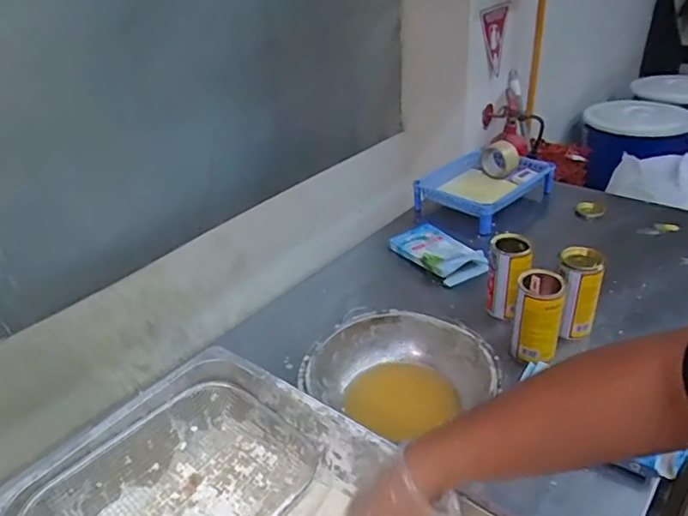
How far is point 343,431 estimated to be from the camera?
60.8 cm

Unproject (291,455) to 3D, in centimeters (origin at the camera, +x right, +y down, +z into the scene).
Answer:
(-6.9, 25.9, 69.2)

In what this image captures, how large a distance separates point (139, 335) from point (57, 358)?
0.574 ft

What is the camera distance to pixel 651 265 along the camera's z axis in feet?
3.302

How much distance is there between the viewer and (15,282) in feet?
2.976

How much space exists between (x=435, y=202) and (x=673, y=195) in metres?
1.029

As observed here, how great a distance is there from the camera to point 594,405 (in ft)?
1.317

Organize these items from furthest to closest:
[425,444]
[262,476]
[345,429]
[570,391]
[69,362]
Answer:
[69,362]
[262,476]
[345,429]
[425,444]
[570,391]

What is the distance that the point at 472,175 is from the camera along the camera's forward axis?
4.562 feet

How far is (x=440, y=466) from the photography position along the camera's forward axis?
0.464m

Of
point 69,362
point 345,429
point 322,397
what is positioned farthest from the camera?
point 69,362

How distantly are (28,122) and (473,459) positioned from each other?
34.86 inches

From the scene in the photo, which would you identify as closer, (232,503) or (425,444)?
(425,444)

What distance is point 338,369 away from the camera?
0.795 m

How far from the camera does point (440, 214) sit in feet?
4.404

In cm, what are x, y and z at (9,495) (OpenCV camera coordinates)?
(-35.5, 25.1, 55.9)

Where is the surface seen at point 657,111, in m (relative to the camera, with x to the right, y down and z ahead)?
(1.347, -0.628, 2.267)

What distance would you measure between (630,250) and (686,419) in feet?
2.464

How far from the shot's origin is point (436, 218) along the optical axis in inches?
53.40

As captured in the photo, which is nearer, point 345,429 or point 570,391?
point 570,391

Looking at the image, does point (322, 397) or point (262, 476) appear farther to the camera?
point (322, 397)

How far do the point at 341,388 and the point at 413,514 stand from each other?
0.337 meters

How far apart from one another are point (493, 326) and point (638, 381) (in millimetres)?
589
